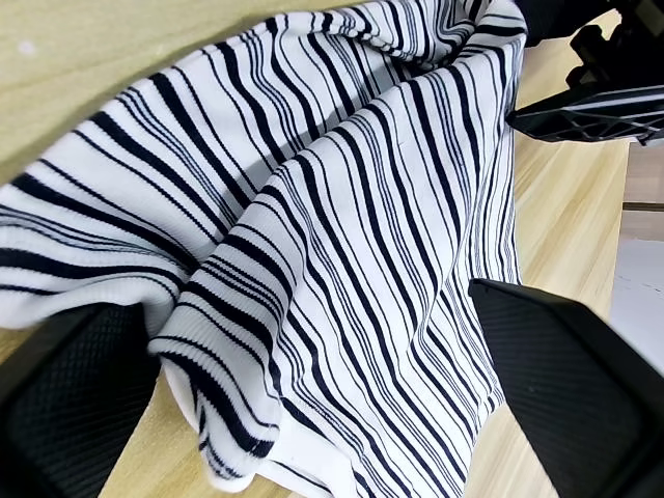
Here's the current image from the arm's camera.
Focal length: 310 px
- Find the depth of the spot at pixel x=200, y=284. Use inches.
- 2.9 inches
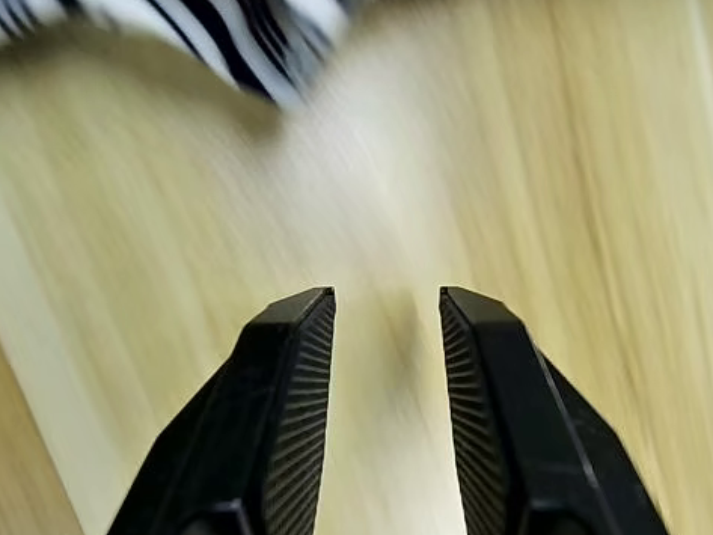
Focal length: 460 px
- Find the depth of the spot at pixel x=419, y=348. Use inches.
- 4.2 inches
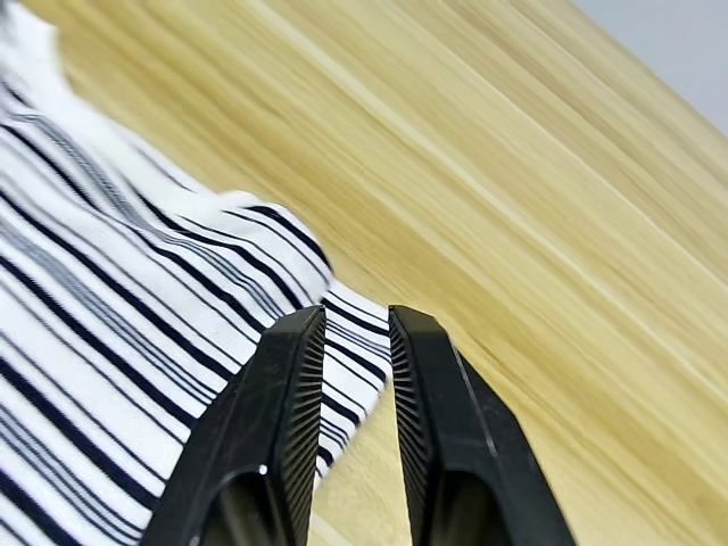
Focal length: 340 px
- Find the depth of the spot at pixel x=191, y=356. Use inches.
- 4.9 inches
